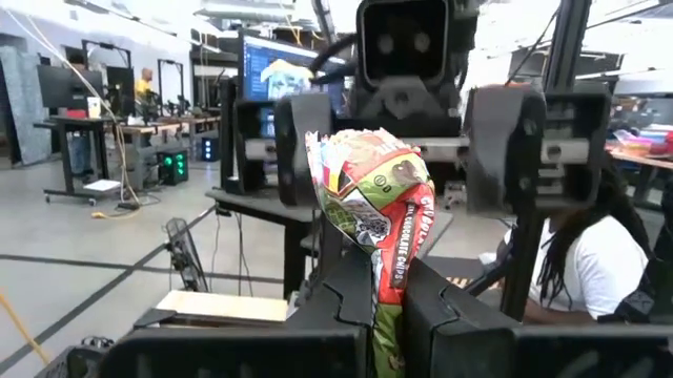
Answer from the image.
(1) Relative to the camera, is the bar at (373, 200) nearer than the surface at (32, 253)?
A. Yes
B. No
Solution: A. Yes
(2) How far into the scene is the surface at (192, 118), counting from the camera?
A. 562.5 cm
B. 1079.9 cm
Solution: A. 562.5 cm
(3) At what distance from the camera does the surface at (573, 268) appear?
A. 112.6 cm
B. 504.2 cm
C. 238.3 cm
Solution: A. 112.6 cm
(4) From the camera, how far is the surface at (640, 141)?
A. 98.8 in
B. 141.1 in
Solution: B. 141.1 in
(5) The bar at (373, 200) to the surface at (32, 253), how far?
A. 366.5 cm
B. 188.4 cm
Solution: A. 366.5 cm
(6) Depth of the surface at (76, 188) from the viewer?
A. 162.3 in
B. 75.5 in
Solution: A. 162.3 in
